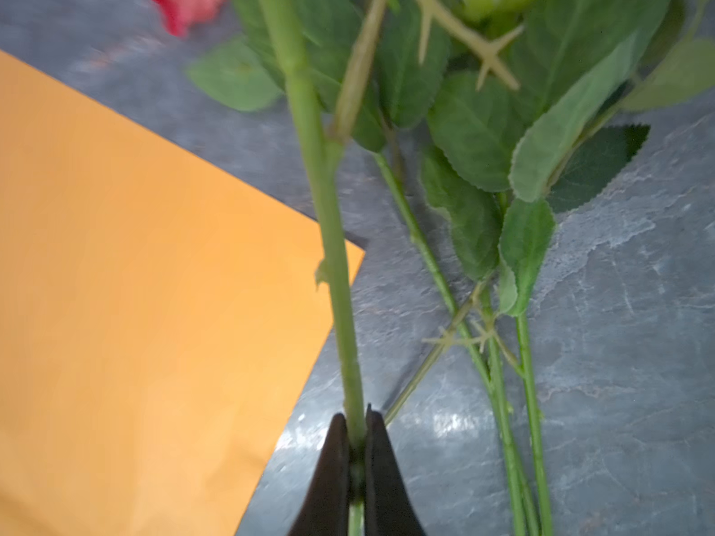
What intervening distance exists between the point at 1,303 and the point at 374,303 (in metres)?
0.250

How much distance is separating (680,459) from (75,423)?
1.171 ft

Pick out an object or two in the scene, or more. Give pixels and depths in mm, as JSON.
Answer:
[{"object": "orange paper", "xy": [81, 278], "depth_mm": 187}]

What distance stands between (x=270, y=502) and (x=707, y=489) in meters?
0.235

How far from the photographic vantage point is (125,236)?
0.585 ft

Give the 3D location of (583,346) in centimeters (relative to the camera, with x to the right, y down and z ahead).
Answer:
(11.3, 3.7, 15.4)

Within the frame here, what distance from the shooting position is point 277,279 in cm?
17.0

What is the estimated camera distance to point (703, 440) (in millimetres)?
153

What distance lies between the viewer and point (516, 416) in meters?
0.164

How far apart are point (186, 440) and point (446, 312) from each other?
179mm

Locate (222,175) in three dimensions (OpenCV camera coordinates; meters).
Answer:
(-0.075, -0.048, 0.165)

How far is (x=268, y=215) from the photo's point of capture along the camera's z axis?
0.165 m

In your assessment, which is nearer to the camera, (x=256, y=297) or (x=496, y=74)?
(x=496, y=74)

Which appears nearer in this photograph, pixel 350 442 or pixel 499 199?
pixel 350 442

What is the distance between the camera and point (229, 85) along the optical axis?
0.149 m

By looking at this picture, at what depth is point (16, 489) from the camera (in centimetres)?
22.3

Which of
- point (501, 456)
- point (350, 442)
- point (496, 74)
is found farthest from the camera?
point (501, 456)

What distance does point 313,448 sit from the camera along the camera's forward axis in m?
0.183
